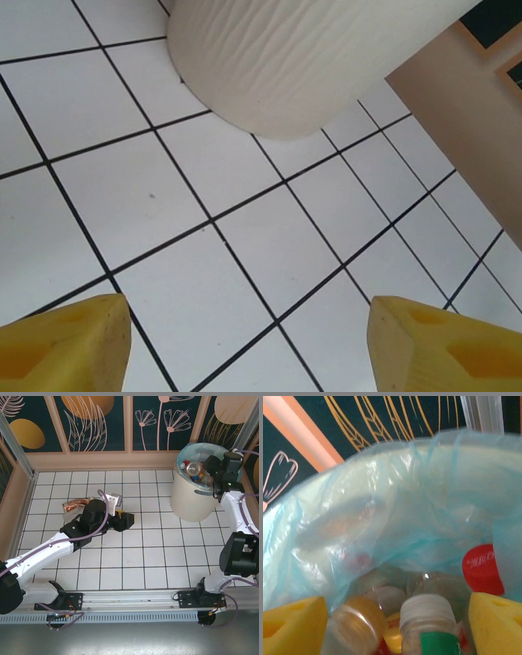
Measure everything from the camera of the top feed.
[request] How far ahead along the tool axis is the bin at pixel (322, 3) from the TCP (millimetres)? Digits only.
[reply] 265
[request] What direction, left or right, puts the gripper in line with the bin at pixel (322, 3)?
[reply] right
